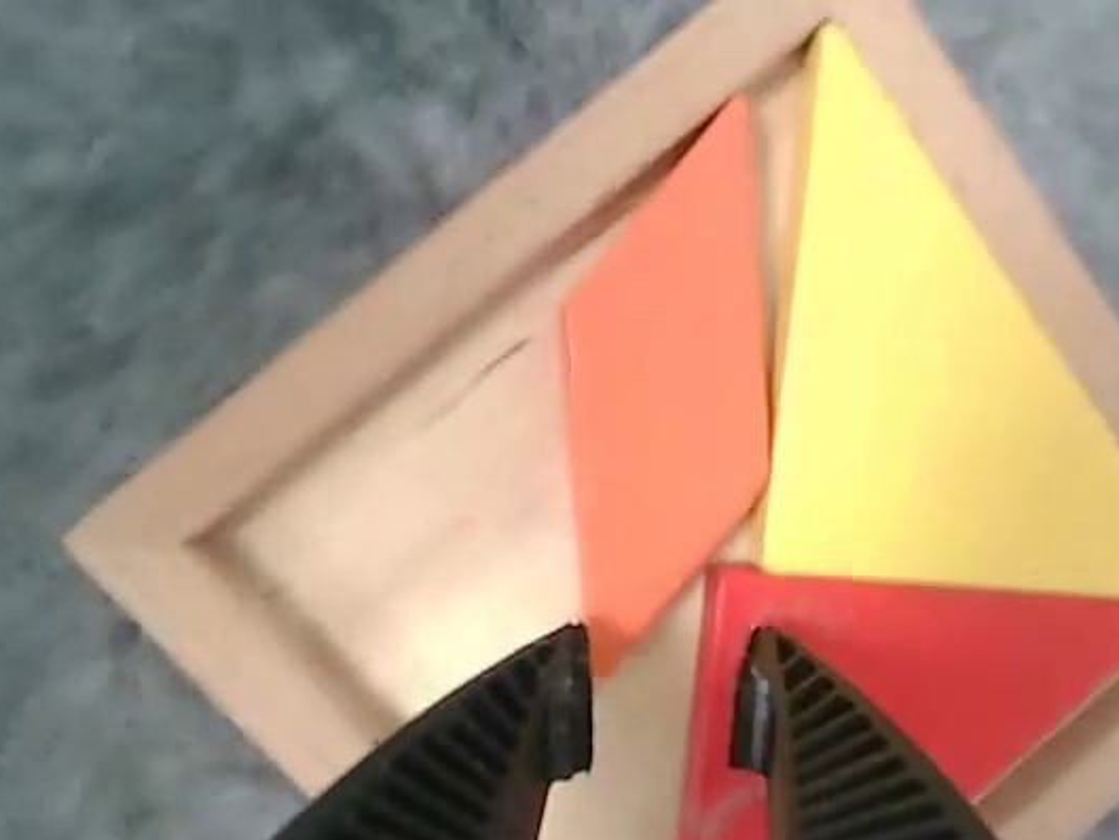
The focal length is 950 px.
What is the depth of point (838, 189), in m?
0.126
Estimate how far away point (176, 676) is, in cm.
12.5
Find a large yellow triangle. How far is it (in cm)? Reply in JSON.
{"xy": [946, 403], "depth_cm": 13.2}
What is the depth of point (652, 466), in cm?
12.7
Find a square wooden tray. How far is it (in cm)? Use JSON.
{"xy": [166, 551], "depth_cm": 11.7}
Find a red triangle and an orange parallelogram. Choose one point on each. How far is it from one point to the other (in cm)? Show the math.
Red triangle: pixel (925, 676), depth ≈ 13.6 cm
Orange parallelogram: pixel (671, 381), depth ≈ 12.7 cm
Gap in the image plane ≈ 5.4 cm
Depth gap = 13.6 − 12.7 = 0.9 cm
Straight-line distance = √(gap in the image plane² + depth gap²) = √(5.4² + 0.9²) = 5.5 cm
